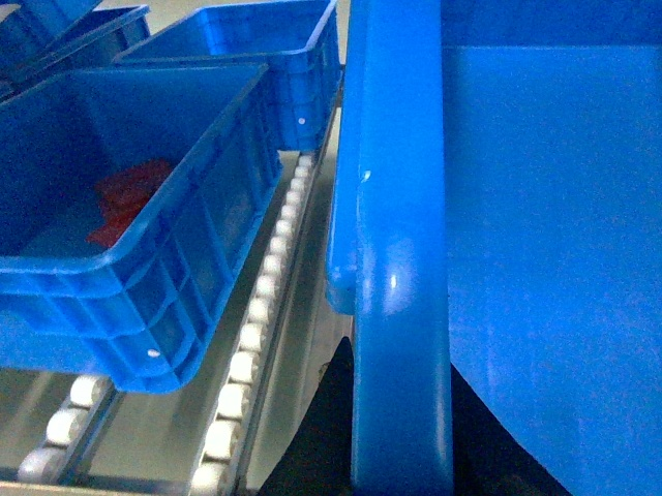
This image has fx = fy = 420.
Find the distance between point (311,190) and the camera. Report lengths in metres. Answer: 0.640 metres.
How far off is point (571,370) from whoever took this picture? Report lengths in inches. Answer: 8.6 inches.
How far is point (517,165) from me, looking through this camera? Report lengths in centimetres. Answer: 25.6 centimetres.
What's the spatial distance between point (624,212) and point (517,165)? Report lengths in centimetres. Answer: 6.7 centimetres.
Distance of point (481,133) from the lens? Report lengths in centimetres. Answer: 26.7 centimetres.
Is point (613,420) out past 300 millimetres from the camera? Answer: No.
